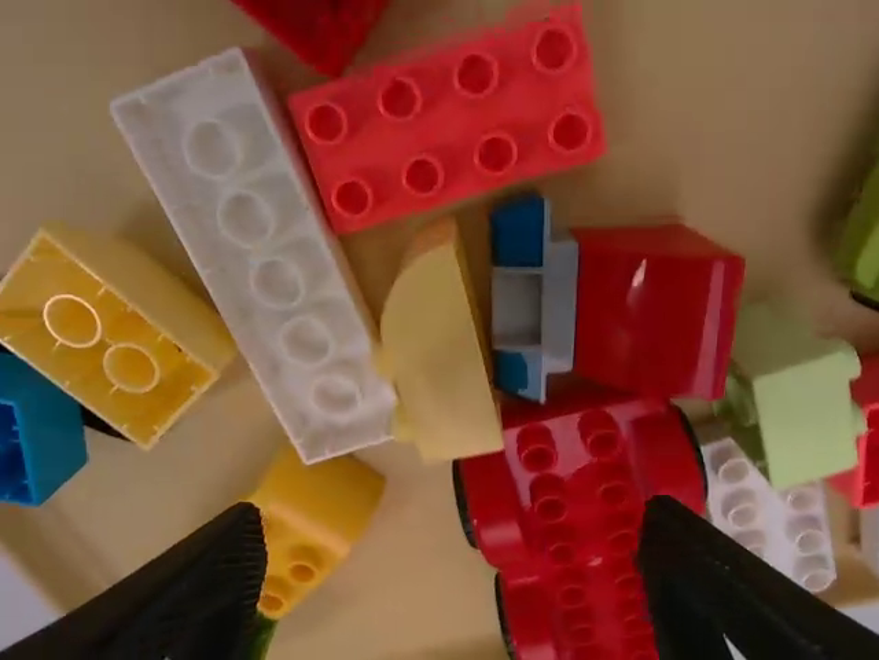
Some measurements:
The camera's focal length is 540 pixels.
Teleop check — nudging the hand 78 millimeters forward, would it still be short of the red brick at pixel column 447, row 123? Format: JSON
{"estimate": false}

Could you tell me how far to the left or right the orange-yellow brick at pixel column 313, row 523 is from the fingers in mm? Format: JSON Positive means right.
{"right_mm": -40}

gripper has to go left to reach the long white brick at pixel column 254, row 248? Format: JSON
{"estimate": true}

The yellow two-stud brick at pixel column 117, row 332 vs. the yellow curved brick at pixel column 440, row 345 — which is nearer the gripper? Format: JSON
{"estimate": "yellow curved brick"}

wrist camera vertical offset from the gripper axis to the long white brick at pixel column 254, row 248
Use mm. Format: JSON Count up as positive.
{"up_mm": 35}

